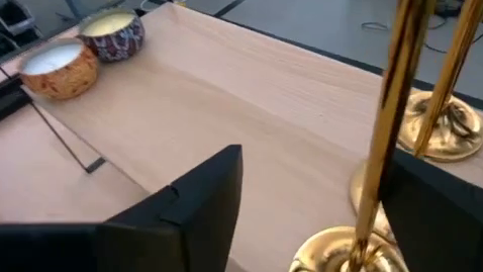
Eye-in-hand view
Are the gripper fingertips closer than 21 cm to the pale round candle near 58,57?

No

